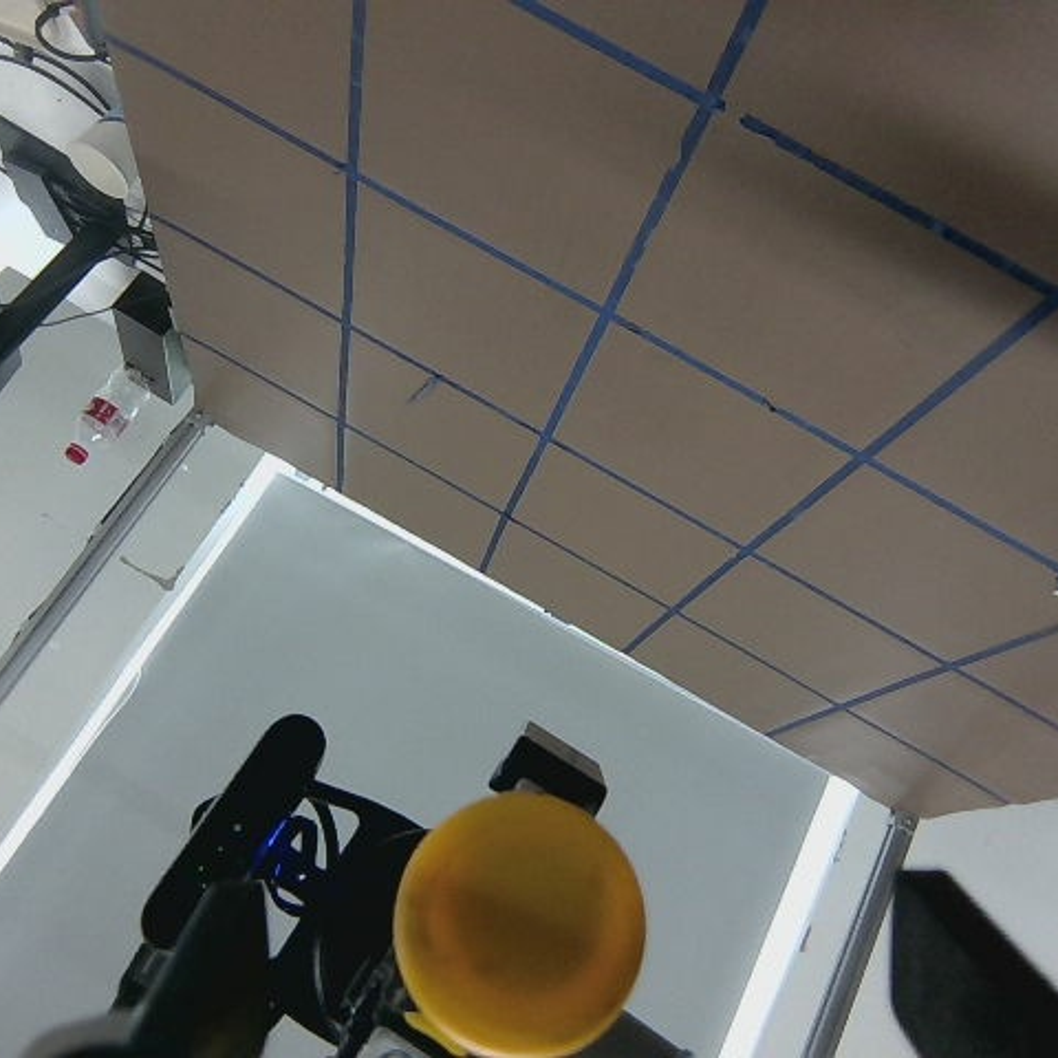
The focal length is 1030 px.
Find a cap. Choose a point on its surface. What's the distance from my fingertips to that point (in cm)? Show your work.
Where the fingertips would meet: pixel (573, 898), depth ≈ 16.0 cm
Cap: pixel (516, 918), depth ≈ 18.0 cm
Forward = object depth − fingertip depth = 18.0 − 16.0 = 2.0 cm
Right of the fingertips ≈ -0.9 cm
Down from the fingertips ≈ 1.1 cm
Total distance = √(forward² + right² + down²) = √(2.0² + (-0.9)² + 1.1²) = 2.5 cm
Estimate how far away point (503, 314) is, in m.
0.908
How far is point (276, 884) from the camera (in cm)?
34.0
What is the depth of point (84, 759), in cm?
228.3
